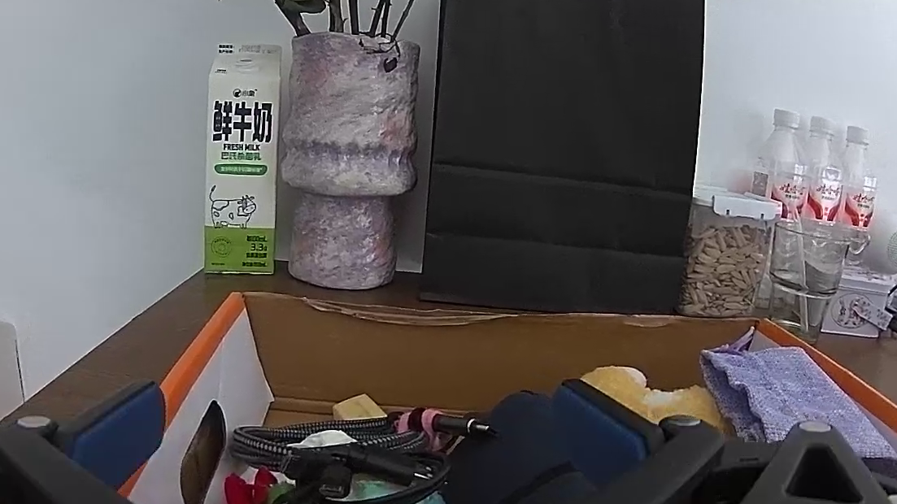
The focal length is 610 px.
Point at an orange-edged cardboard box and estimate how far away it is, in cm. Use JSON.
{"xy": [446, 349], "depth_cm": 33.4}
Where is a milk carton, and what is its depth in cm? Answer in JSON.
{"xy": [241, 163], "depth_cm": 58.8}
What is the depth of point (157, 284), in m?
0.734
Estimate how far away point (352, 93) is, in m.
0.535
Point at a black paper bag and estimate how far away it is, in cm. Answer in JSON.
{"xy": [563, 139], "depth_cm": 53.1}
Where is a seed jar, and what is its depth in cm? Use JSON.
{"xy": [721, 254], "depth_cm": 52.7}
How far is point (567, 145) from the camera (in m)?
0.530
